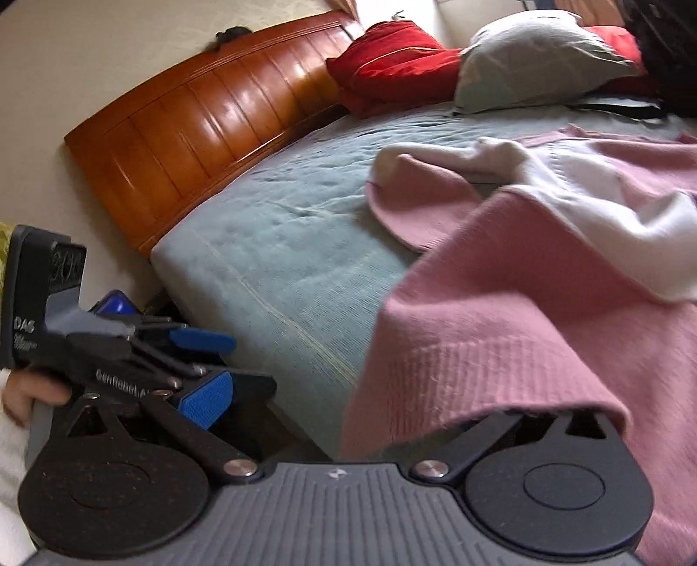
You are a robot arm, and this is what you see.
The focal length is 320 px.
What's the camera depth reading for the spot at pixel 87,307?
97.0cm.
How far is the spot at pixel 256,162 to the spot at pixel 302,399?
114.7cm.
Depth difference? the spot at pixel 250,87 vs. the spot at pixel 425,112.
35.2cm.
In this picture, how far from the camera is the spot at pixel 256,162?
115.6cm.
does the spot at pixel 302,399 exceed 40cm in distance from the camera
No.
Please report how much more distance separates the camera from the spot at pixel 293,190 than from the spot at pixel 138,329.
37.3cm.
